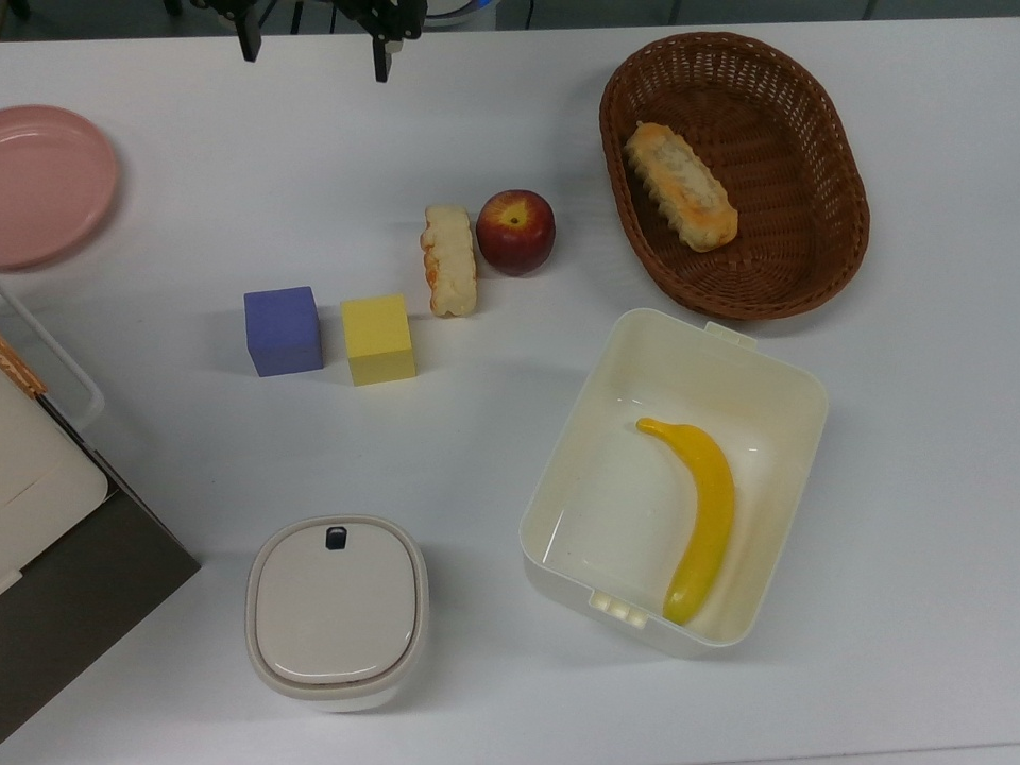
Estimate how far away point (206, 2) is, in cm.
61.5
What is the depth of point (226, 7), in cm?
61.7
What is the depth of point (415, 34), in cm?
61.1
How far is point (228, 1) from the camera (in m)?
0.613
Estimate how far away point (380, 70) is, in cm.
64.7
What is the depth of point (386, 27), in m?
0.614
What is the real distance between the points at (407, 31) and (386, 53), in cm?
3.3
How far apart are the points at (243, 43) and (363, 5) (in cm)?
9.9
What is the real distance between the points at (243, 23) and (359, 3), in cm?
8.9
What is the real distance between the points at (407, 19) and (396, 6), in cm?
1.1
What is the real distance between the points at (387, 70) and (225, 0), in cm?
11.2
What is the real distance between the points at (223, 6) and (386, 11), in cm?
10.6
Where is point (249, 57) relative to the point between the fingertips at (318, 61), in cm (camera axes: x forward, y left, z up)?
-0.7, 4.6, 0.0
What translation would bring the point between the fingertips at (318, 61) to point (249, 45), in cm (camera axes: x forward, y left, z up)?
-1.6, 4.4, 0.5
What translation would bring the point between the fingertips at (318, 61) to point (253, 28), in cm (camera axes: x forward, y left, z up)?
-1.6, 4.1, 1.7
